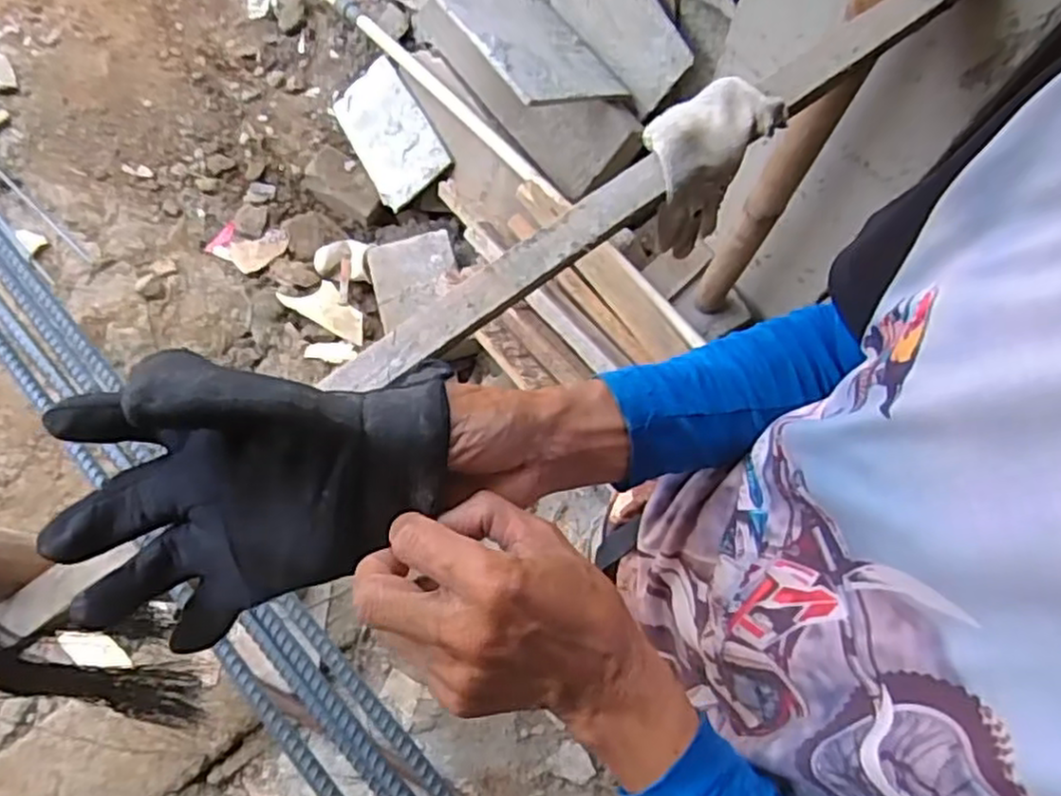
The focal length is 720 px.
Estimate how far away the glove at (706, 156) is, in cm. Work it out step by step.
Edges: (766, 93), (657, 251)
Physical span ≈ 18.4 cm
Apparent span = √((766 - 657)² + (251 - 93)²) = 192 px
Distance = focal length · physical span / apparent span = 720 · 18.4 / 192 = 69.0 cm
